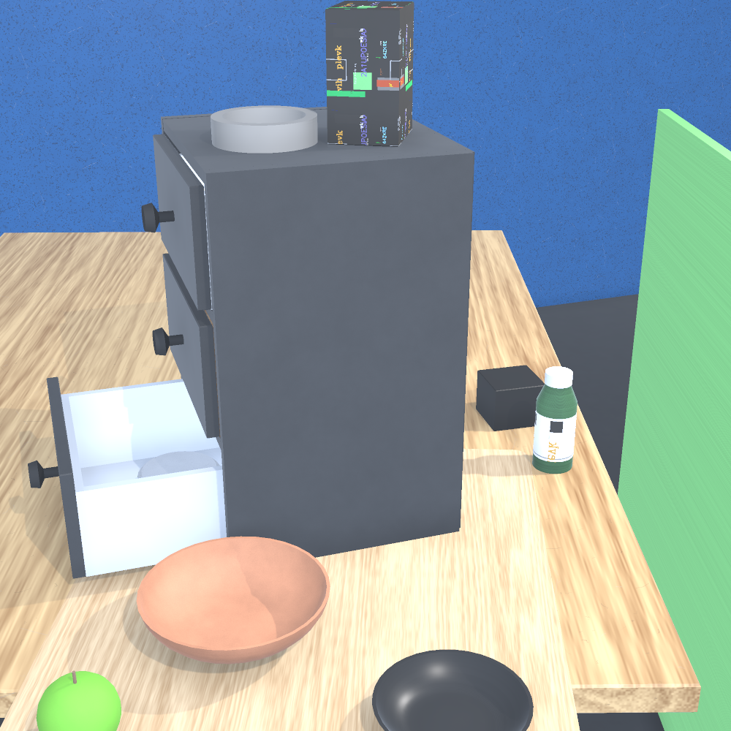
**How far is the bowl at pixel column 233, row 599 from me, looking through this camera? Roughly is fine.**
about 98 cm

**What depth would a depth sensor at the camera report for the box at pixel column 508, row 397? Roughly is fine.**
about 128 cm

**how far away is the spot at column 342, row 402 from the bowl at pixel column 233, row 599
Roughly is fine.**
about 20 cm

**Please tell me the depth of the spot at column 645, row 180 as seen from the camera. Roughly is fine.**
about 394 cm

